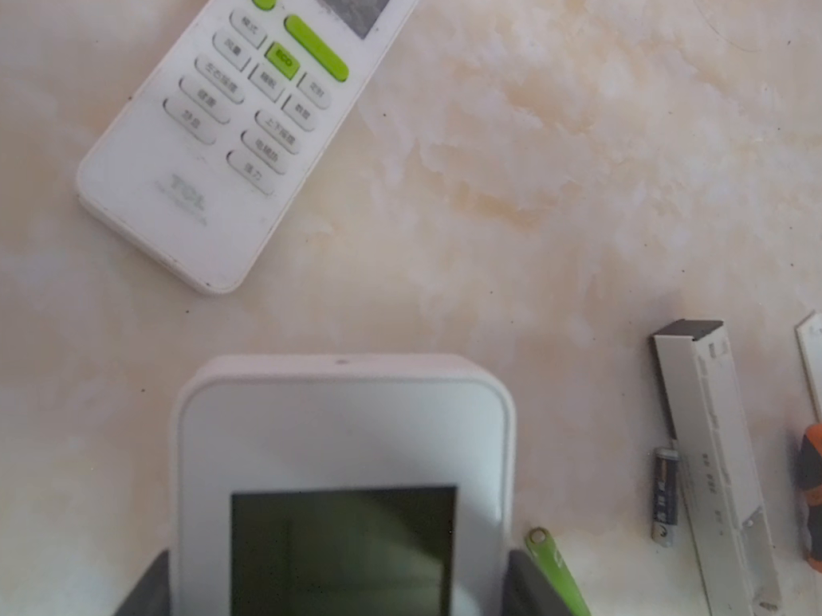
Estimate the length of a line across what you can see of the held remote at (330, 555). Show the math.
Physical span: about 5.4 cm
Opposite edges: (168, 555), (507, 555)
Apparent span = 507 - 168 = 339 px
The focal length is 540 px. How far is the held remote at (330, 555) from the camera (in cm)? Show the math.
Depth = focal length * physical span / apparent span = 540 * 5.4 / 339 = 8.6 cm
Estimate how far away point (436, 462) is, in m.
0.08
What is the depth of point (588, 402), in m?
0.25
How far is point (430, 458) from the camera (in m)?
0.08
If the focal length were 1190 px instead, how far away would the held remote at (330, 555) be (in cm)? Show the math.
Depth = focal length * physical span / apparent span = 1190 * 5.4 / 339 = 19.0 cm
